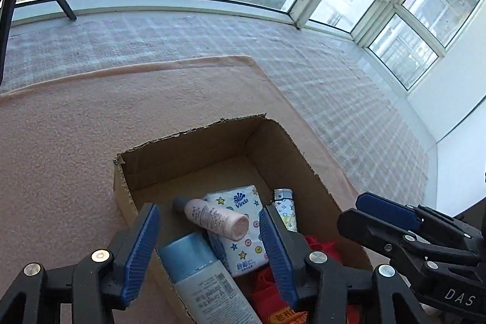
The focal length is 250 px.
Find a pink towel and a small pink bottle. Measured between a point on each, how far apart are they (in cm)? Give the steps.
Pink towel: pixel (10, 191), depth ≈ 16.7 cm
Small pink bottle: pixel (216, 218), depth ≈ 18.1 cm
Gap across the image ≈ 18.9 cm
Depth gap = 18.1 − 16.7 = 1.4 cm
Total distance = √(gap across the image² + depth gap²) = √(18.9² + 1.4²) = 19.0 cm
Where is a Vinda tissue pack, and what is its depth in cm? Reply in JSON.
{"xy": [248, 254], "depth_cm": 18.8}
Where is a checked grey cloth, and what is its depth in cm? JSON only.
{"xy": [169, 37], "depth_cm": 40.2}
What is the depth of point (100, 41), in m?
0.331
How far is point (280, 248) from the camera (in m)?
0.084
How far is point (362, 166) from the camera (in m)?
0.404
